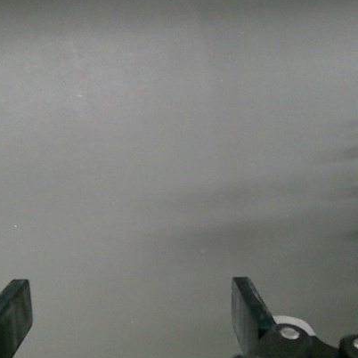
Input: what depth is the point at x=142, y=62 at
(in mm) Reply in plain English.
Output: The range from the camera to the point at x=142, y=62 is 551 millimetres.
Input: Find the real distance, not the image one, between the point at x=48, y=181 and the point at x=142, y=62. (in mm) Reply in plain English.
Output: The actual distance between the point at x=48, y=181 and the point at x=142, y=62 is close to 255 millimetres.
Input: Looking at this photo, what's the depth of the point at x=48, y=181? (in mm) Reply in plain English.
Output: Along the camera's viewing axis, the point at x=48, y=181 is 573 millimetres out.
